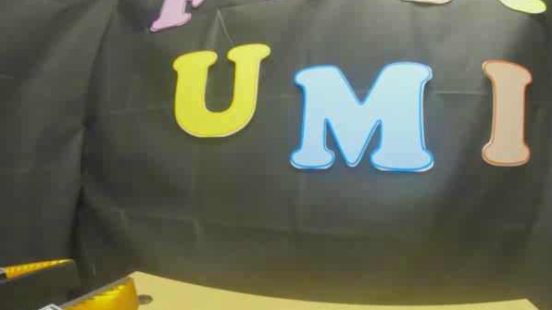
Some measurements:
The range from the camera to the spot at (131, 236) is 91.7 cm.
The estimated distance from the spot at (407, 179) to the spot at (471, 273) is 32.7 cm.
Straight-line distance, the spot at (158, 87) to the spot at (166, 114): 12.1 cm.
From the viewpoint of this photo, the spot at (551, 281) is 46.2 cm away.
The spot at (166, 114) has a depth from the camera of 91.1 cm.
